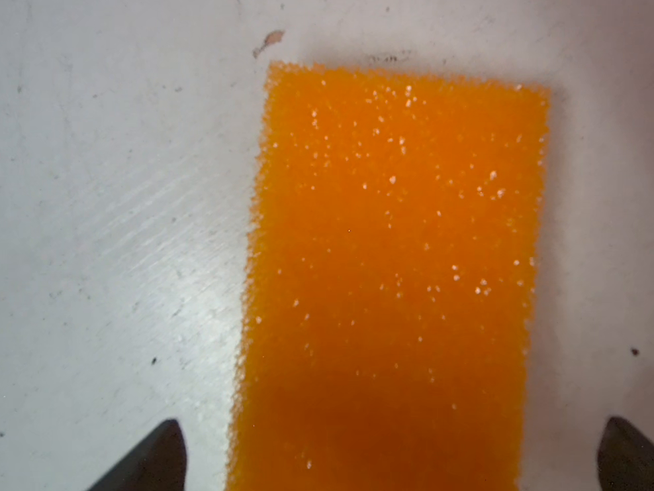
Cam view up-or-down from the tool axis for the orange sponge at pixel <400, 181> - up
axial distance tip to the orange sponge at pixel <400, 181> - 1.9 inches
